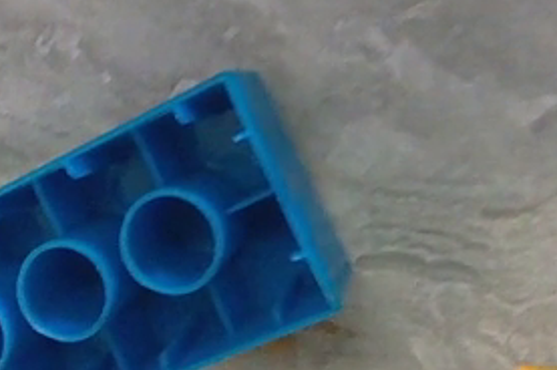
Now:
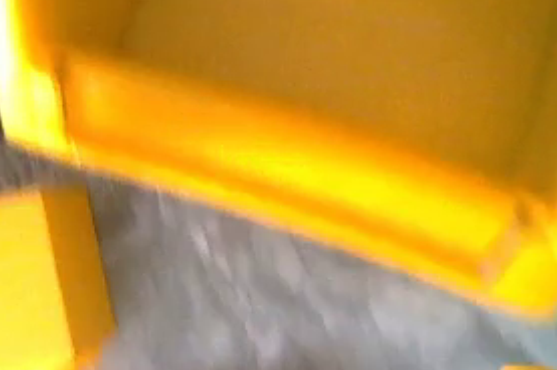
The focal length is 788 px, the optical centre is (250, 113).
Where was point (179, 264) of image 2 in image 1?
out of view
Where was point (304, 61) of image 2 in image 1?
out of view
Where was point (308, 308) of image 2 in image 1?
out of view
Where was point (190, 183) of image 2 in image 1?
out of view
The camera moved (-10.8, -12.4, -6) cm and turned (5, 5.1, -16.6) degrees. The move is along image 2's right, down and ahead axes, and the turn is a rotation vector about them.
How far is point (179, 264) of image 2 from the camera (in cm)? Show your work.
In image 1: out of view, so can't triangulate
Estimated depth ≈ 19.6 cm
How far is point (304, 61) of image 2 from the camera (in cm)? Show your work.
In image 1: out of view, so can't triangulate
Estimated depth ≈ 19.1 cm
